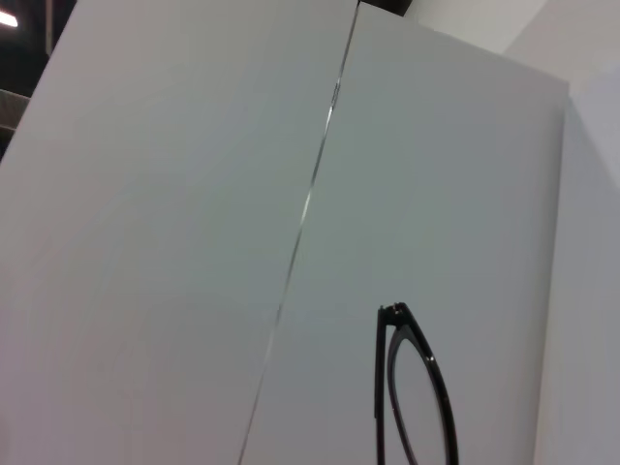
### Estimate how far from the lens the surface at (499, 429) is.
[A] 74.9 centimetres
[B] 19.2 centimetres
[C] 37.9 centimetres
[A]

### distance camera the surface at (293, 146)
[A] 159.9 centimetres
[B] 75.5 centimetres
[B]

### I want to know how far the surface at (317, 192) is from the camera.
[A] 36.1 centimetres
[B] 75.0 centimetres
[B]

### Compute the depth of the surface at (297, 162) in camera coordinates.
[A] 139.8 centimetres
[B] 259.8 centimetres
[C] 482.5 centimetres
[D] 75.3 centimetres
[D]

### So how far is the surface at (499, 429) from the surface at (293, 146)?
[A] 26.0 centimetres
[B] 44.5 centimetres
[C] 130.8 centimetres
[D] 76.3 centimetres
[B]

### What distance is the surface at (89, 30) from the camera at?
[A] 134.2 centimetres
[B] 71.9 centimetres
[B]

